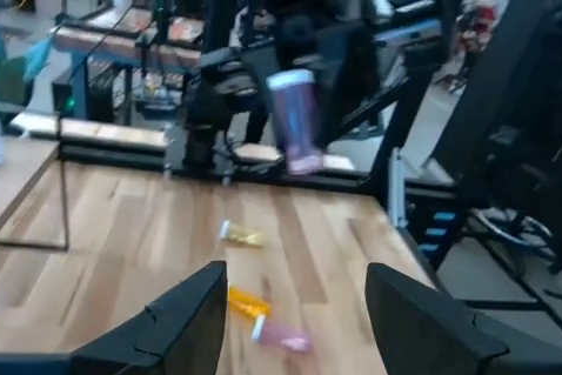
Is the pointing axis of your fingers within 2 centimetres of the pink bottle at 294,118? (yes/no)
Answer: no
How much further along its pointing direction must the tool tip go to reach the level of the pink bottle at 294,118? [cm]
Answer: 16.0 centimetres
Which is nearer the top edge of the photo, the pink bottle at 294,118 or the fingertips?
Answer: the pink bottle at 294,118
